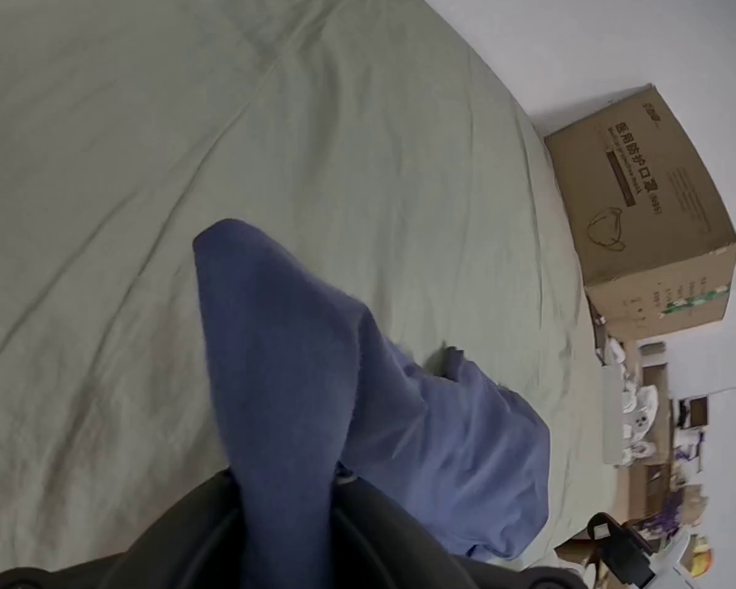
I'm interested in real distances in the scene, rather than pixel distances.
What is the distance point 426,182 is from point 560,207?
2.386ft

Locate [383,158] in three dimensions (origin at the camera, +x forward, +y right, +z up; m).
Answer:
(0.320, 0.018, 0.128)

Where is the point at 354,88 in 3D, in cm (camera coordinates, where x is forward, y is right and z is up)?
(32.5, -0.5, 21.1)

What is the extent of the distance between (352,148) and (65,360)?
0.27 meters

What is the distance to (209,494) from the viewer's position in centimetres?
7.6

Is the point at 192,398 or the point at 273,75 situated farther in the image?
the point at 273,75

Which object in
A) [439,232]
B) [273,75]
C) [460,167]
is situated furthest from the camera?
[460,167]

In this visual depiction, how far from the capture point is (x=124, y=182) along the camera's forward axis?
5.92 inches

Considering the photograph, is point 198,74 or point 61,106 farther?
point 198,74

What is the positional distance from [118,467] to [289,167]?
0.703 feet

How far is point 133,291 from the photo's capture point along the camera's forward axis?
0.470ft

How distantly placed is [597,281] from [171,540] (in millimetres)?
1061

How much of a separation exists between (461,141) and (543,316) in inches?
11.59

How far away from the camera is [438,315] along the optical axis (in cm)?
31.5

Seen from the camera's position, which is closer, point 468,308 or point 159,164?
point 159,164

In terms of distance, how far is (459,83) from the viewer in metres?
0.59

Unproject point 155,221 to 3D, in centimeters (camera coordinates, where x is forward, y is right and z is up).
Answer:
(15.9, -11.0, 4.0)

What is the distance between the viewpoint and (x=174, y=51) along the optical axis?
190mm

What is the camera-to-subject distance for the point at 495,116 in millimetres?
686

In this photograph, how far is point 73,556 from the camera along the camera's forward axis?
0.286 ft

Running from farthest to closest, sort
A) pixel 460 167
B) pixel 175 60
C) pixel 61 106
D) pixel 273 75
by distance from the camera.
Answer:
pixel 460 167
pixel 273 75
pixel 175 60
pixel 61 106

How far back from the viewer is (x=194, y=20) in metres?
0.21

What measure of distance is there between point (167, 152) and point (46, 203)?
0.08m
